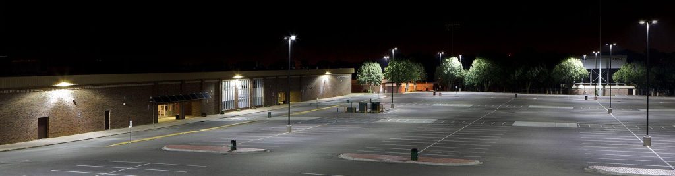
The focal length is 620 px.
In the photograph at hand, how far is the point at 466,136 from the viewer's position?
4216 centimetres

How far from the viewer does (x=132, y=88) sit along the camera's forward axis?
52875mm

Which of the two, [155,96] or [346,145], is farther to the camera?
[155,96]

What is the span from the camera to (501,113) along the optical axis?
6700 cm

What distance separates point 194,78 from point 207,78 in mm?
2799

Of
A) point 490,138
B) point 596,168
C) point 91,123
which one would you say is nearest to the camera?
point 596,168

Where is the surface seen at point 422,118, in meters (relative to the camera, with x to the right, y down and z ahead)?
(8.08, 2.93, 58.34)

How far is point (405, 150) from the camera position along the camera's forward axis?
34438 mm

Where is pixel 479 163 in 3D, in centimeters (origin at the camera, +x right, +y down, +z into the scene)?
(658, 351, 2855)

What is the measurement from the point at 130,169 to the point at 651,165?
23649mm

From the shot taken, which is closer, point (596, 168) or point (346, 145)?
point (596, 168)

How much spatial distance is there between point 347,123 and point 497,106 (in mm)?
32829

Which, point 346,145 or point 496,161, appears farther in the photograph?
point 346,145

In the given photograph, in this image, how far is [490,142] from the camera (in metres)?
38.3

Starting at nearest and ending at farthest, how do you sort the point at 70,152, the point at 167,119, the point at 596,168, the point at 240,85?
the point at 596,168
the point at 70,152
the point at 167,119
the point at 240,85

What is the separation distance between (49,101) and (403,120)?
97.2ft

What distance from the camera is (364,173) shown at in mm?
25625

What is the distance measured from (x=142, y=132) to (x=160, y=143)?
978cm

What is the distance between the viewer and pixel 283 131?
150ft

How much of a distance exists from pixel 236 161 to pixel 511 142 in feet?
57.8

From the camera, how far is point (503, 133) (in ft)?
144

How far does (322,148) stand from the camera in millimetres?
34906

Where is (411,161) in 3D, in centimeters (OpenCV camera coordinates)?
(349, 347, 2897)
